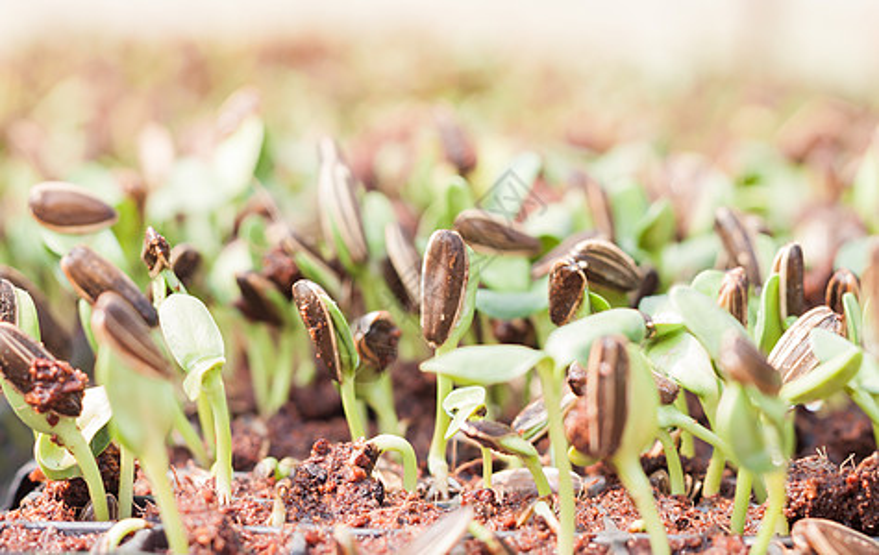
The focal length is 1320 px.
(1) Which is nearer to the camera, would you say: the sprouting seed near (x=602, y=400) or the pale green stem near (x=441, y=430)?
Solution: sprouting seed
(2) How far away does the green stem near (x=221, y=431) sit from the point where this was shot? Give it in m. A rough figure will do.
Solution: 0.16
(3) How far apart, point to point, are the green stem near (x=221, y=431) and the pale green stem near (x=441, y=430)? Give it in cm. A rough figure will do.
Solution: 3
